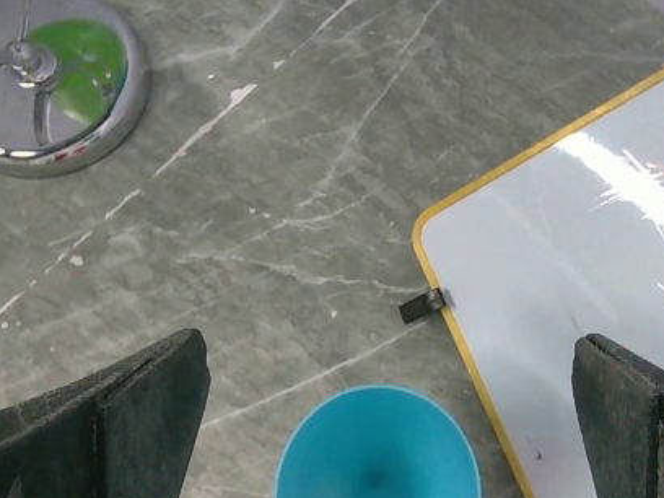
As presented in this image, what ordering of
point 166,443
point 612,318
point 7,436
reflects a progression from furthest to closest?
point 612,318 > point 166,443 > point 7,436

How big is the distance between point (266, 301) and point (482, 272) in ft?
0.483

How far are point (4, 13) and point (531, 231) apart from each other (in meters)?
0.400

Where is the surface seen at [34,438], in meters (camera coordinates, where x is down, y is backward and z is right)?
(0.024, -0.086, -0.037)

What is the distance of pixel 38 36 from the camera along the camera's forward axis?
1.581ft

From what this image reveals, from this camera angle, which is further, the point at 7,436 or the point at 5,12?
the point at 5,12

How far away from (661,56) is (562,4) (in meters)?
0.089

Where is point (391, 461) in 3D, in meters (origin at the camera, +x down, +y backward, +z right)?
(0.113, -0.337, 0.032)

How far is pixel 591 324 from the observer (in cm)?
35.1

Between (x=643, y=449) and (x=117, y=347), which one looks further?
(x=117, y=347)

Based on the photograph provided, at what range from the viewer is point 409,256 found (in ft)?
1.453

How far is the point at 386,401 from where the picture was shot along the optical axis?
0.894 ft

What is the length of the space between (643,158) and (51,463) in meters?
0.334

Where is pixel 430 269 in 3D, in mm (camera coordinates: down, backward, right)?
(13, -409, 64)

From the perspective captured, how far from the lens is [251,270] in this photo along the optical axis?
0.447 meters

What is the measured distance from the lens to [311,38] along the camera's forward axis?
496 millimetres

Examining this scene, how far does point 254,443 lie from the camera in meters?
0.414

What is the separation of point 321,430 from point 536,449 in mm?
166

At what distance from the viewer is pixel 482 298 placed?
0.388 metres

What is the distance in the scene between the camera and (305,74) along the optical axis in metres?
0.488

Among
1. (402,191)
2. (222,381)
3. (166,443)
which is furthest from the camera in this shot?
(402,191)

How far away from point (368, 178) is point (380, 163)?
0.046ft

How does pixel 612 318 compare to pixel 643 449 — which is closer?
pixel 643 449
